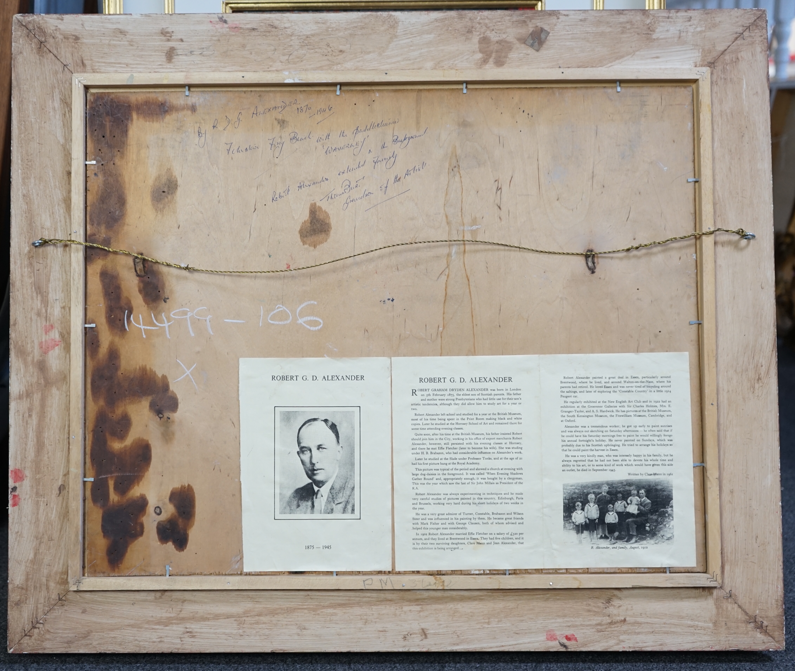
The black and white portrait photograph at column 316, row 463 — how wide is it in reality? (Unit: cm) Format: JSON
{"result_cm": 8.2}

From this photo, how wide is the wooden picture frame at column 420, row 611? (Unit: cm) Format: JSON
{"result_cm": 74.7}

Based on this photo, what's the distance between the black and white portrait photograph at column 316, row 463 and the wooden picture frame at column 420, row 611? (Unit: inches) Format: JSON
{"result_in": 7.0}

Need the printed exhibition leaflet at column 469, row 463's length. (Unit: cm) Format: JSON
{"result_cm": 44.2}

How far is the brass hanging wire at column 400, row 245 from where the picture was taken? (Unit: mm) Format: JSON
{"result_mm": 762}

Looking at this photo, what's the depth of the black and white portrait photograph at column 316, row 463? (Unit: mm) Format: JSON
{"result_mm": 752}

